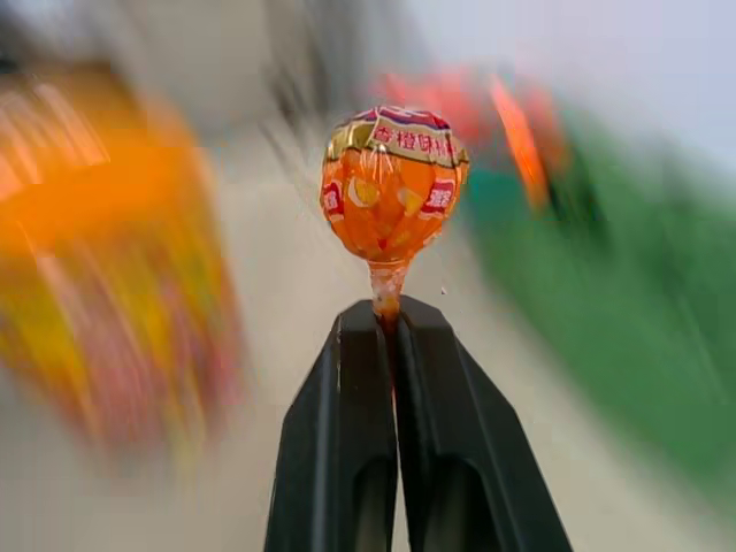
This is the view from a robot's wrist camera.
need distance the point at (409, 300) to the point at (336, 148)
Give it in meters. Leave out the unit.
0.034
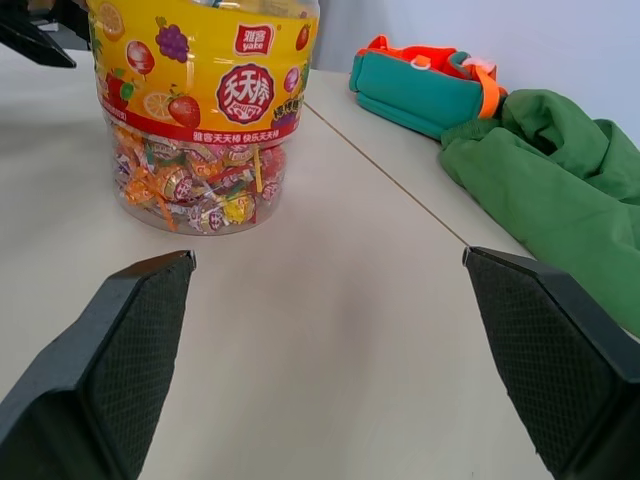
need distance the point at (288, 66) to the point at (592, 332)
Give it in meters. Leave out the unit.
0.222
